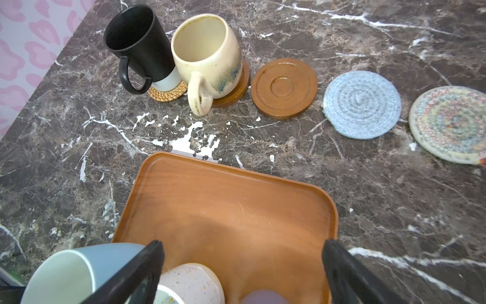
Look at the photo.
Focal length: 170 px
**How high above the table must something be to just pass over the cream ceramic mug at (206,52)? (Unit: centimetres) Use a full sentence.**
Measured up from the table, the highest point of the cream ceramic mug at (206,52) is at 9.7 cm.

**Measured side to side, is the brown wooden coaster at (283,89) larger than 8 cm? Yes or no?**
yes

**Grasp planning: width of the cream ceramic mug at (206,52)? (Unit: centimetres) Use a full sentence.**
The cream ceramic mug at (206,52) measures 9.2 cm across.

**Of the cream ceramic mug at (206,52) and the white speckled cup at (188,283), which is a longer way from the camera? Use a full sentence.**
In terms of distance to the camera, between the cream ceramic mug at (206,52) and the white speckled cup at (188,283) the larger belongs to the cream ceramic mug.

